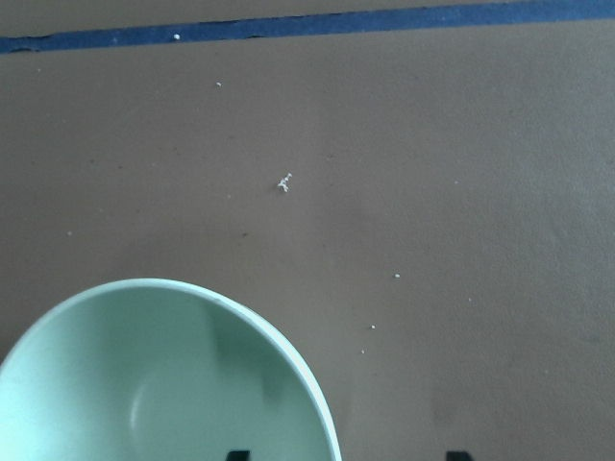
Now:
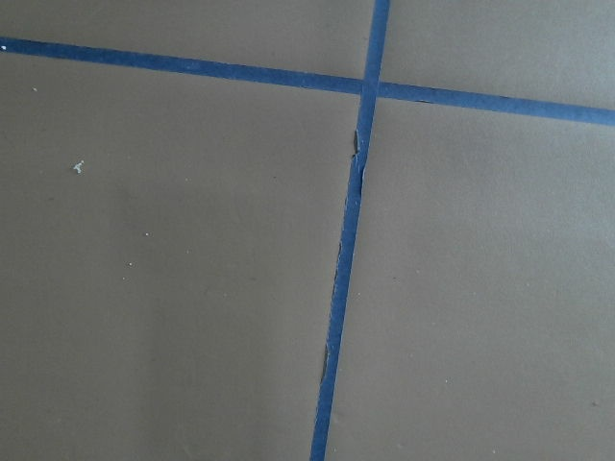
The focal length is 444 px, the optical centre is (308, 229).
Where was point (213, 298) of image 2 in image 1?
[524, 378]
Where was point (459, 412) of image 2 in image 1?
out of view
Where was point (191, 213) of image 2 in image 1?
[469, 235]
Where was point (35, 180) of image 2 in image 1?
[221, 209]
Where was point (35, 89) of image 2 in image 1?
[219, 84]
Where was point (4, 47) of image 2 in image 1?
[177, 36]
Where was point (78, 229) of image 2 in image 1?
[287, 277]
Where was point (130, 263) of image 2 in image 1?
[372, 326]
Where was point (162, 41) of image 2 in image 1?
out of view
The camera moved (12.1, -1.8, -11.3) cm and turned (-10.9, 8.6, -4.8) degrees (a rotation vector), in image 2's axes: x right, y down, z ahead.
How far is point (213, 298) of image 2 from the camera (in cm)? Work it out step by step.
Match in image 1: (524, 378)
Lens distortion: small
Without the rotation = (524, 378) rotated by (10.9, -8.6, 4.8) degrees = (431, 296)
Shift in x = 431 - 213 = 218 px
Pixels from centre = 431 - 308 = 123 px
Depth = (focal length * move right - pixels from centre * move ahead) / shift = (444 * 12.1 - 123 * (-11.3)) / 218 = (5372.4 - (-1389.9)) / 218 = 6762.3 / 218 = 31.0 cm
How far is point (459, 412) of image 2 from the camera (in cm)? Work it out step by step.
Match in image 1: out of view, so can't triangulate
Depth: about 31.1 cm
